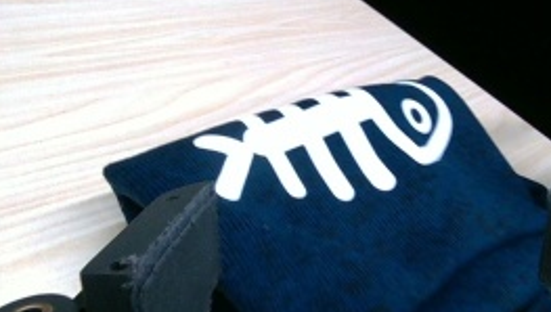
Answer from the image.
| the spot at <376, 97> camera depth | 223 millimetres |
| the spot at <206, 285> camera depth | 93 millimetres |
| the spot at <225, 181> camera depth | 173 millimetres |
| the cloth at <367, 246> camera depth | 170 millimetres |
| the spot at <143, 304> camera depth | 68 millimetres |
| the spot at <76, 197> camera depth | 214 millimetres |
